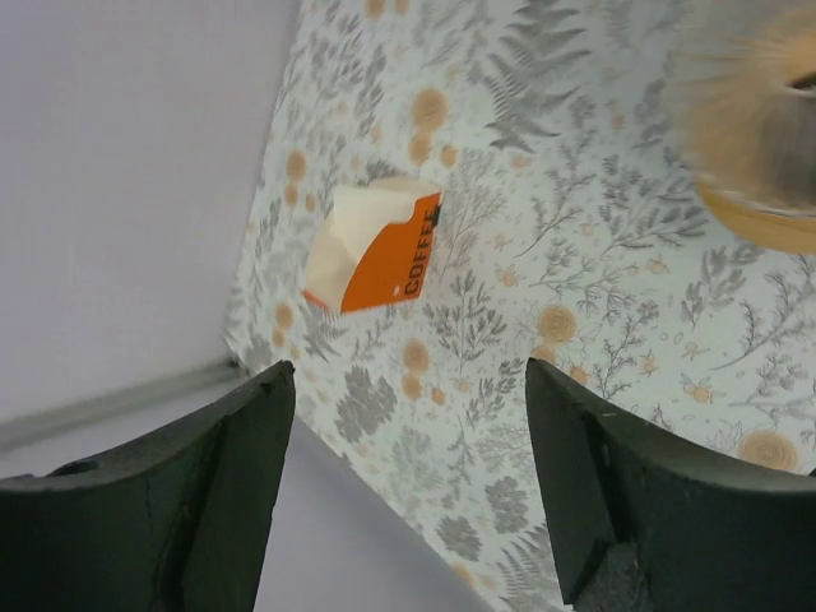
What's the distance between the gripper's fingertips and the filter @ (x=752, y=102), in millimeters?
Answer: 247
